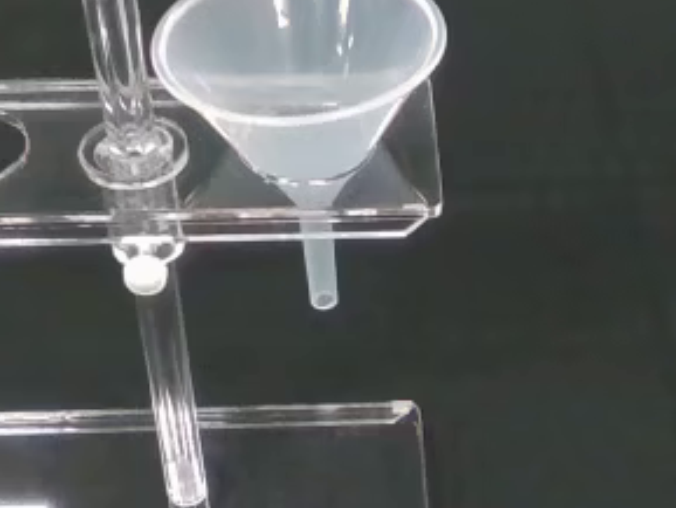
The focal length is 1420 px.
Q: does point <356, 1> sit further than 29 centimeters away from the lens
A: yes
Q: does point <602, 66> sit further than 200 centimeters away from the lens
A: no
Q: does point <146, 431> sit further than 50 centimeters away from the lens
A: yes
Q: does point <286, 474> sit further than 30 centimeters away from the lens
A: yes
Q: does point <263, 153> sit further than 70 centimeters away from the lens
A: no
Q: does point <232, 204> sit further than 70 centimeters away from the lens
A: no
